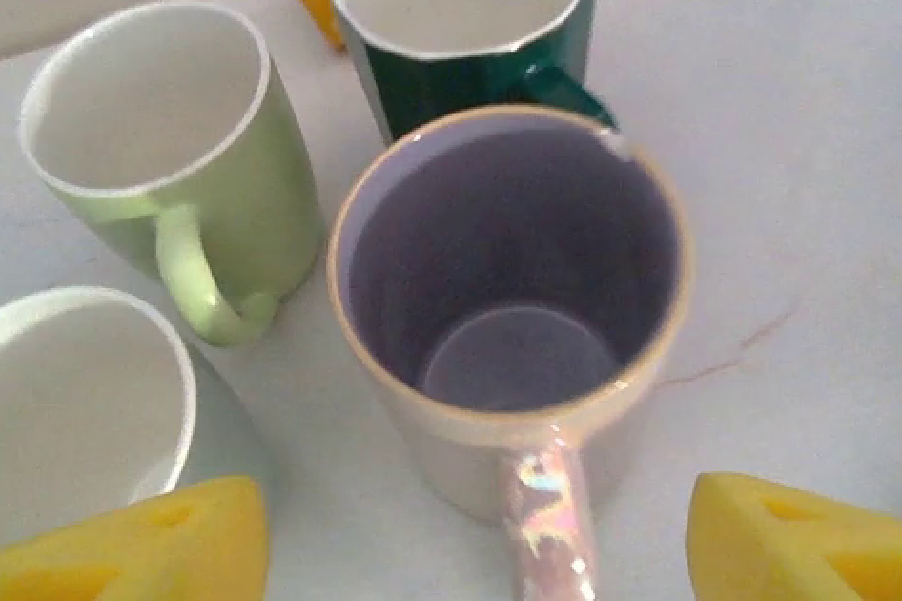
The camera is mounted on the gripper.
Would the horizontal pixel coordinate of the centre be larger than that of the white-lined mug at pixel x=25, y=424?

Yes.

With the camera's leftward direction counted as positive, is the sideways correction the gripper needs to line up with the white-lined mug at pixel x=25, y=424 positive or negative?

Positive.

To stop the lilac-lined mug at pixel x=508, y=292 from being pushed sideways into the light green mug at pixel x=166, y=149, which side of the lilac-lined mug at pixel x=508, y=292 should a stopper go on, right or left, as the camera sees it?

Left.

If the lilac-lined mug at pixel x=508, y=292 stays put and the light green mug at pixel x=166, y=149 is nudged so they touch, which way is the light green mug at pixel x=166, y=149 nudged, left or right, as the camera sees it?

Right.

